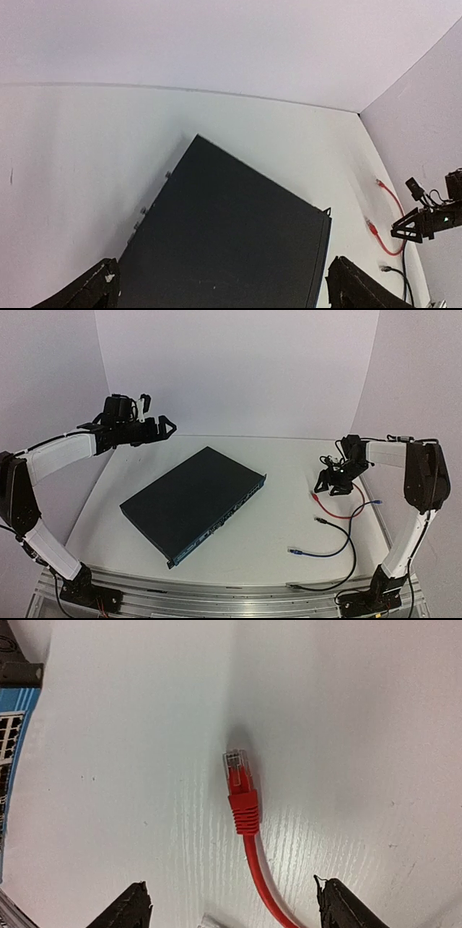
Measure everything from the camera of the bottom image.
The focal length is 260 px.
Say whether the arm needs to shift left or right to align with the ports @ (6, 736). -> To grasp the ports @ (6, 736), the jaws have to slide left.
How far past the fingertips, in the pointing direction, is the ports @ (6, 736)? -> To be level with the ports @ (6, 736), the gripper must still advance 11.4 cm.
